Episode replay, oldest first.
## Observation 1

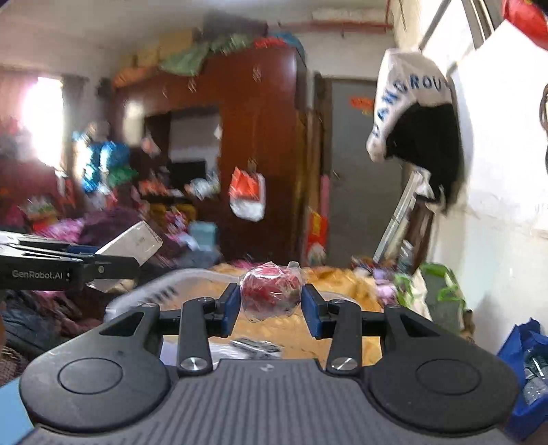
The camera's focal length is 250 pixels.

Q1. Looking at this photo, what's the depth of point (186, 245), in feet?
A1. 5.3ft

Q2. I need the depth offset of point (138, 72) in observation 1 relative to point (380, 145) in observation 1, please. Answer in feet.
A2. 5.4ft

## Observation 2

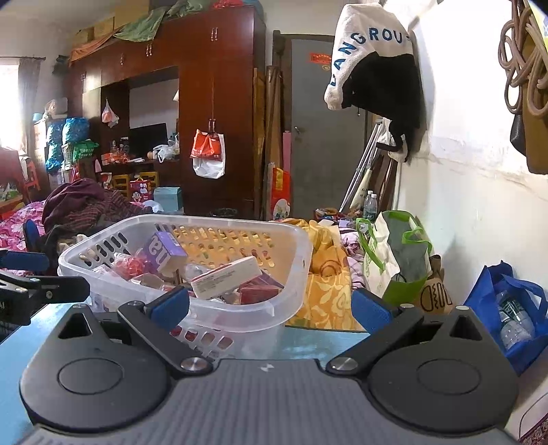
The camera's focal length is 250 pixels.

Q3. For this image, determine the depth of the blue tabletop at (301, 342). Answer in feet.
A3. 1.0ft

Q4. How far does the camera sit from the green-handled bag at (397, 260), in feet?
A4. 2.1ft

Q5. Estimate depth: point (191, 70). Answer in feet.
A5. 6.9ft

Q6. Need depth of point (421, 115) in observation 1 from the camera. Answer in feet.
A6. 3.1ft

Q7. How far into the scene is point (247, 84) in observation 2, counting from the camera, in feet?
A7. 6.9ft

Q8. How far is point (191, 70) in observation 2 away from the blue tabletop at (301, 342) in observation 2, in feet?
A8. 8.6ft

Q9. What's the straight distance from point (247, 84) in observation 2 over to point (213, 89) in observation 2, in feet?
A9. 1.1ft

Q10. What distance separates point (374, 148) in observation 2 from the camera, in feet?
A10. 5.3ft

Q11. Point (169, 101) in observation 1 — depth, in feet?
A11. 8.6ft

